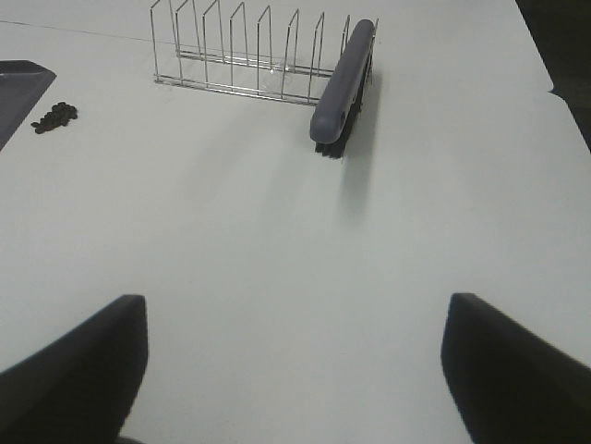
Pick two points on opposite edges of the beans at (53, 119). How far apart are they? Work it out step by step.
Real span ~ 5.9 cm
Endpoints: (35, 132), (73, 106)
Apparent span = sqrt((73 - 35)**2 + (132 - 106)**2) = 46 px
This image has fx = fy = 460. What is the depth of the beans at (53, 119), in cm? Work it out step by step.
Depth = focal length * real span / apparent span = 460 * 5.9 / 46 = 59.0 cm
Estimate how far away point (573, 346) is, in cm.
40.7
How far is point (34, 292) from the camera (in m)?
0.414
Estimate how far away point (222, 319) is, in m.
0.406
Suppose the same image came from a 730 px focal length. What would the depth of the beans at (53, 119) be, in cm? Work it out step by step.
Depth = focal length * real span / apparent span = 730 * 5.9 / 46 = 93.6 cm
